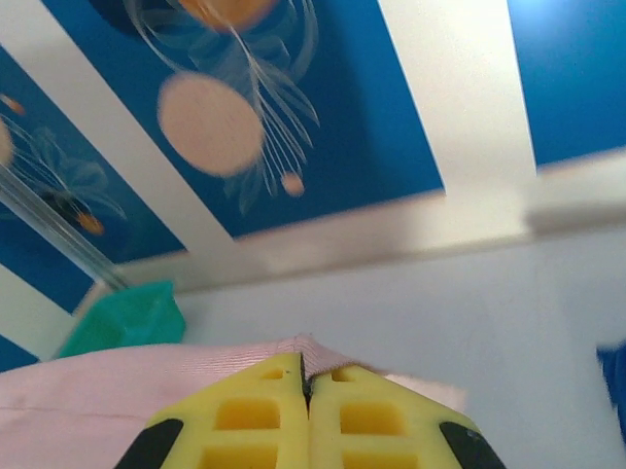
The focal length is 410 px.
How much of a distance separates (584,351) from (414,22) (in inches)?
17.36

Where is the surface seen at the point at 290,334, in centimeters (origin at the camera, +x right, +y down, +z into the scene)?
(-4.0, 18.1, 73.1)

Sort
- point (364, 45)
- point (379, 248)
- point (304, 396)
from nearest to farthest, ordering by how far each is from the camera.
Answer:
1. point (304, 396)
2. point (364, 45)
3. point (379, 248)

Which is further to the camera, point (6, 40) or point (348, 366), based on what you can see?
point (6, 40)

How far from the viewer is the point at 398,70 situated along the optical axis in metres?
0.504

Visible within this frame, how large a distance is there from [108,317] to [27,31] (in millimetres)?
616

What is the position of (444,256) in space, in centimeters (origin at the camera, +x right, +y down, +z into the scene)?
(22.5, 3.8, 69.8)

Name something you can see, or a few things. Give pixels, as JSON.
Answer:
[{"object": "pink hem", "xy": [308, 349]}]

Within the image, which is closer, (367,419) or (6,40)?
(367,419)

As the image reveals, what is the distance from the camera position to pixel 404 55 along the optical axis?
19.29 inches

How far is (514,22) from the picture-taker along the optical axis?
1.447 feet

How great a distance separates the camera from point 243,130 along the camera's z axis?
61.5cm

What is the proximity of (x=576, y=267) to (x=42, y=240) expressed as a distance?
1.011 metres

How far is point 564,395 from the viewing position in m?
0.470

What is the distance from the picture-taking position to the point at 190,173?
70.3 cm

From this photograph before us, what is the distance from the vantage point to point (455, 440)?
0.059 meters

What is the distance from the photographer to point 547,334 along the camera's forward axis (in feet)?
1.727

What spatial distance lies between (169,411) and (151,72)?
0.613 m
